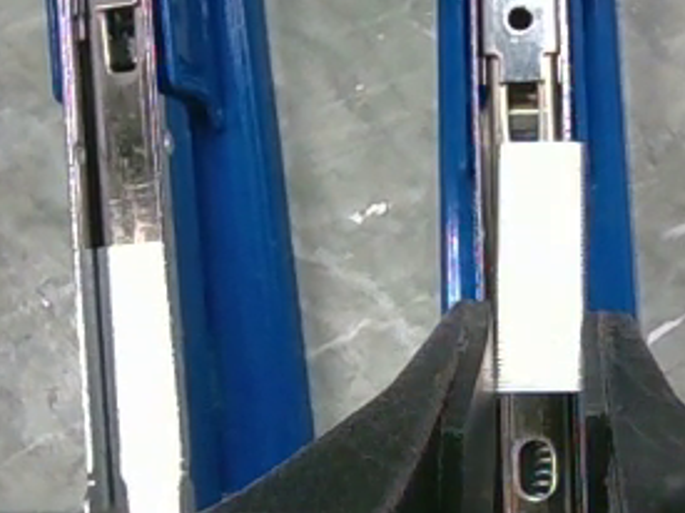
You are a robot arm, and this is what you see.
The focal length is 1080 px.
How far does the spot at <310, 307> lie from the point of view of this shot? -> 20.5 cm from the camera.
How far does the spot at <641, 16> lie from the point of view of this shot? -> 19.0 cm from the camera.
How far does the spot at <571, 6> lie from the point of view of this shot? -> 16.9 cm from the camera.
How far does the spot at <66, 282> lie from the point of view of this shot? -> 21.7 cm from the camera.
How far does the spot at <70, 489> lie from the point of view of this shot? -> 21.6 cm from the camera.
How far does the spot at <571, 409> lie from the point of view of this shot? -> 14.8 cm from the camera.
